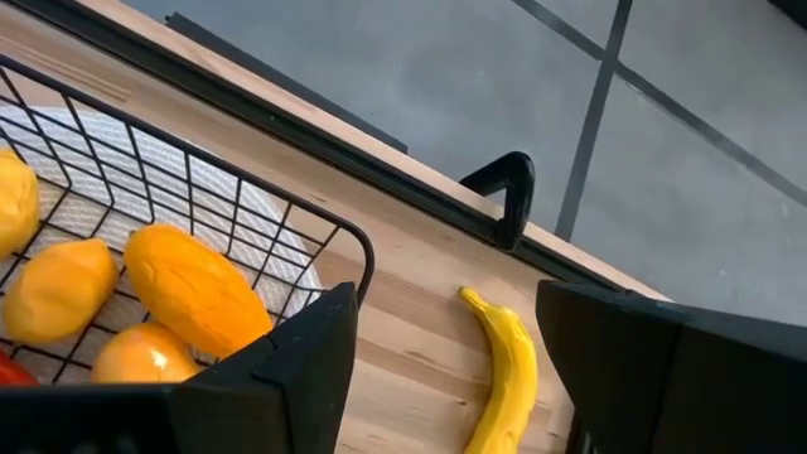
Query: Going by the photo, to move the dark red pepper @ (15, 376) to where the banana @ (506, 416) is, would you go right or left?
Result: Right.
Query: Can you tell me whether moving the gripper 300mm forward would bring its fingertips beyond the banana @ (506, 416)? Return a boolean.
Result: True
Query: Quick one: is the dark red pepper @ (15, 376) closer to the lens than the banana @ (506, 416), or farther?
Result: Closer.
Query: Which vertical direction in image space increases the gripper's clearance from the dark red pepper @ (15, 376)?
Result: Up.
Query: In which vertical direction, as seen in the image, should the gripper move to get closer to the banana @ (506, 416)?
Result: Down.
